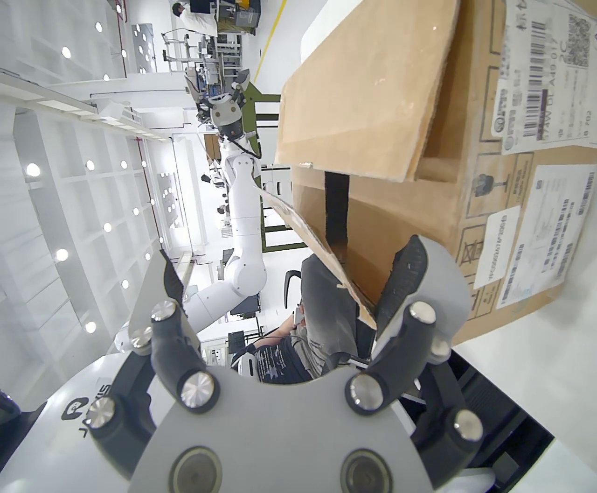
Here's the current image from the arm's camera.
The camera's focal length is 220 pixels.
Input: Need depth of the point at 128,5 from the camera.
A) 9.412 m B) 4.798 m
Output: B
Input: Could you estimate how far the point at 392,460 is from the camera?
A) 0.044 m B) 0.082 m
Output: A
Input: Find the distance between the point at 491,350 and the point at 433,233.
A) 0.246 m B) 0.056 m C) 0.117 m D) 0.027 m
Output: A
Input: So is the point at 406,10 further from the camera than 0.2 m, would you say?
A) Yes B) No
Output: B
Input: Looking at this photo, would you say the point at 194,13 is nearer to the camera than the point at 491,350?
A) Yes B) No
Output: B
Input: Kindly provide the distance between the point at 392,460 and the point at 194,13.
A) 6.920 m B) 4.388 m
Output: B
